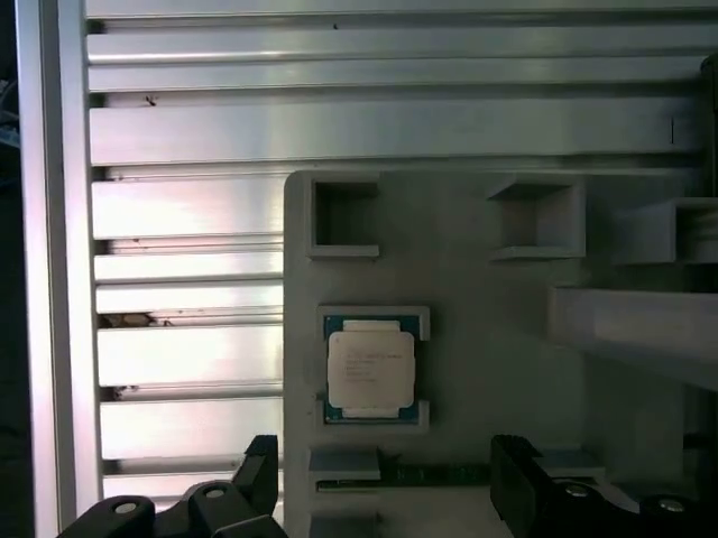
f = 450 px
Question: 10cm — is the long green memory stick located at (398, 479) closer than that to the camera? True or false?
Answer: false

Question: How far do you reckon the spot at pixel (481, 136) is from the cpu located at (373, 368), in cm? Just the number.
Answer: 13.8

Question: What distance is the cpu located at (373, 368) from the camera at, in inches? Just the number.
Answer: 8.7

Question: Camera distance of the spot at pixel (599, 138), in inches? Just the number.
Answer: 9.6

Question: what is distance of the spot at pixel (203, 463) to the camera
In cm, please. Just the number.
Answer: 24.1

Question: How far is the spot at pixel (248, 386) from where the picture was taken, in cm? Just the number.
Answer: 24.0

